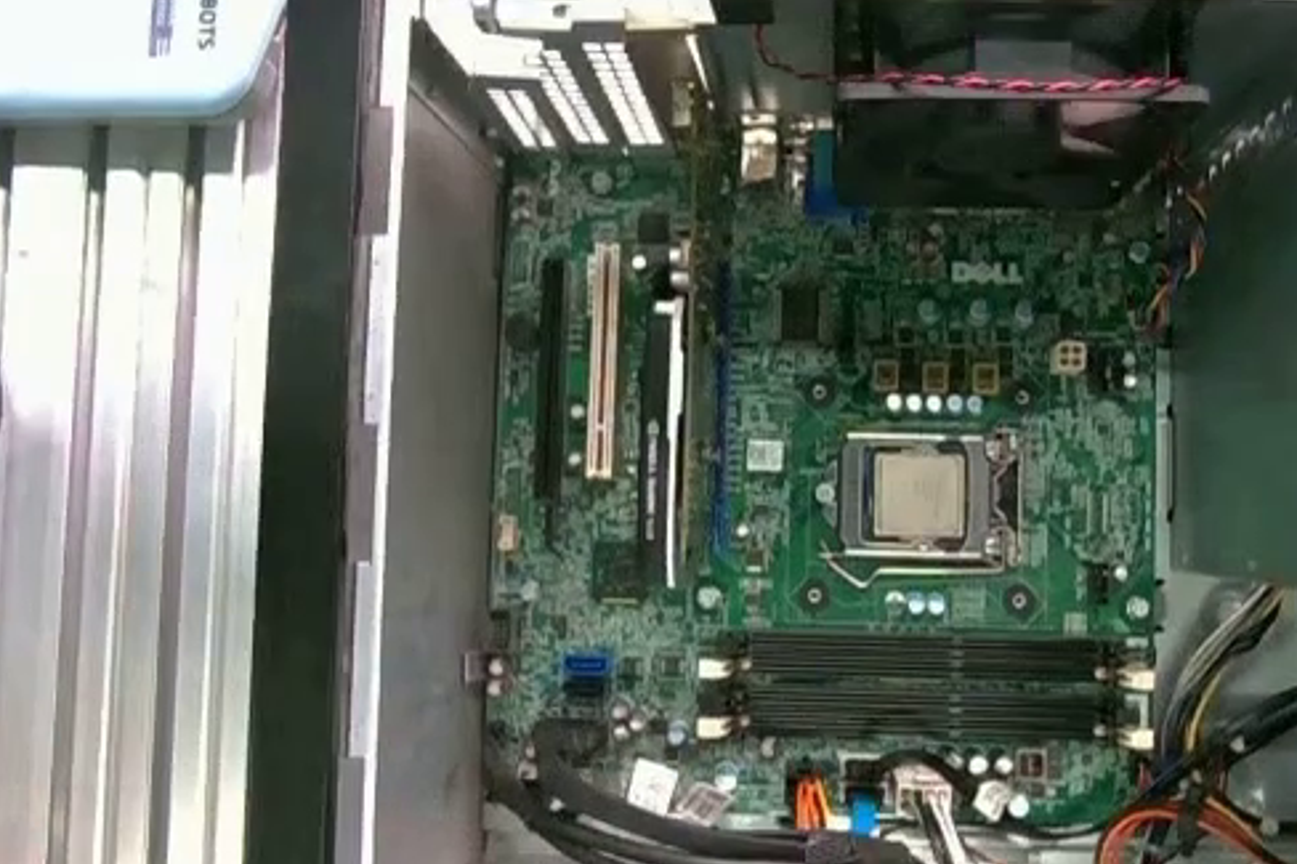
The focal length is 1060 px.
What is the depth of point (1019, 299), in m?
0.39
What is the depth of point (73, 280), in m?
0.42
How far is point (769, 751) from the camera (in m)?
0.37
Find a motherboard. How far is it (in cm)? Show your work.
Position in the image: (827, 477)
Opposite edges: (499, 475), (1153, 487)
Apparent span = √((1153 − 499)² + (487 − 475)²) = 654 px
Real span ≈ 24.2 cm
Distance from the camera = focal length × real span / apparent span = 1060 × 24.2 / 654 = 39.2 cm
